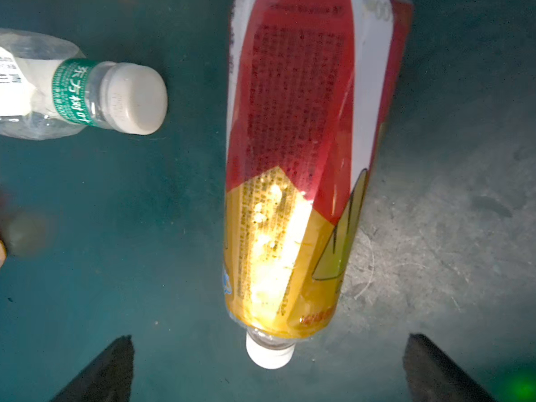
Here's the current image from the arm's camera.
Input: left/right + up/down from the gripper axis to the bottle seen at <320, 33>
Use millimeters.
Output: Shift 19 mm right and 83 mm up.
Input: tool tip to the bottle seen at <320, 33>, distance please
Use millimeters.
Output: Looks like 94 mm.
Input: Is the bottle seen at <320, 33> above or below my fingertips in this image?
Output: In the image, the bottle seen at <320, 33> is above the fingertips.
